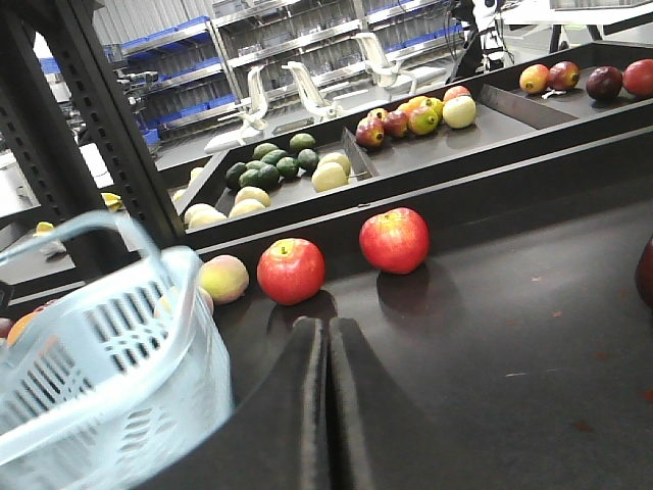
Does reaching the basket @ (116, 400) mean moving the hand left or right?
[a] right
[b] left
b
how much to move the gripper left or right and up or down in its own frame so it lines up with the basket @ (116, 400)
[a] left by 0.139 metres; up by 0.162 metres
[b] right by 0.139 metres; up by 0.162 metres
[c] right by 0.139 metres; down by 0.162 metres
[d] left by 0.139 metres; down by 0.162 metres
d
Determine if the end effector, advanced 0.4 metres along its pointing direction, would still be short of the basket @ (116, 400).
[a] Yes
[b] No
b
